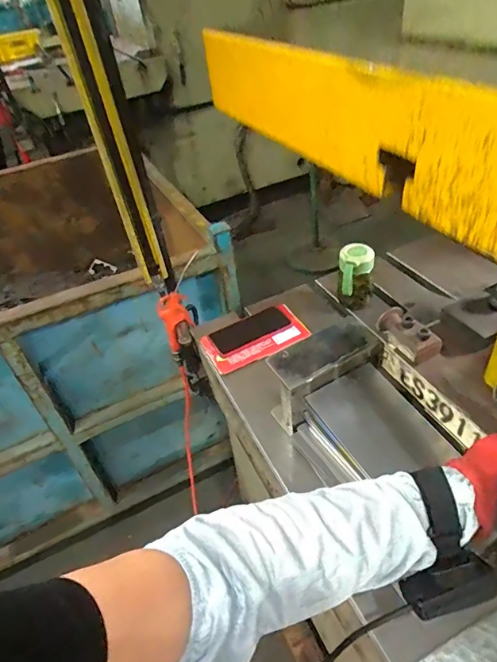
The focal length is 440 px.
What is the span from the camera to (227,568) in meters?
0.305

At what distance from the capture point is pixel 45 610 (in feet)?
2.272

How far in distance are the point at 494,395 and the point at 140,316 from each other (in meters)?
0.917

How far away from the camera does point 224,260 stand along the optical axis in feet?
3.918

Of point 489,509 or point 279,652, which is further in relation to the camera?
point 279,652

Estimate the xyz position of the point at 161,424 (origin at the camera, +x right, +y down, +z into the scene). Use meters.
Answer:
(-0.299, 0.321, 1.527)

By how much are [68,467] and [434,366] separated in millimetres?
1253

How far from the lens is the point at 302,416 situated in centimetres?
67.8

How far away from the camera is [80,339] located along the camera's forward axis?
3.892 ft

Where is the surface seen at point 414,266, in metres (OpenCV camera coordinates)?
(0.373, -0.145, 0.994)

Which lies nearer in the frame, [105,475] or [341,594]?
[341,594]

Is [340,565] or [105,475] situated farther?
[105,475]

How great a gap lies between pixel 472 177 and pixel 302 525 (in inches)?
10.35

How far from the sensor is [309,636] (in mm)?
1118

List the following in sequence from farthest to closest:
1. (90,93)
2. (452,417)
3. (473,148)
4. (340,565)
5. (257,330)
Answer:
(257,330) → (90,93) → (452,417) → (340,565) → (473,148)

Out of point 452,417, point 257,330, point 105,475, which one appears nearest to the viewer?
point 452,417

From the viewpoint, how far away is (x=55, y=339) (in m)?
1.146

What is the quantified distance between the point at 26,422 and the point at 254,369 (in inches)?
29.58

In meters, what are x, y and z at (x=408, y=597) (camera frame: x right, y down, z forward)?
(0.125, 0.208, 0.347)

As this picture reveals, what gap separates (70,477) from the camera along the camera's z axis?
4.853 feet

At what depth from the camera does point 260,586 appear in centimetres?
29.5

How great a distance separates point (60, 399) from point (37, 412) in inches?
2.84

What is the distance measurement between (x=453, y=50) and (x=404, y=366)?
1.363 feet
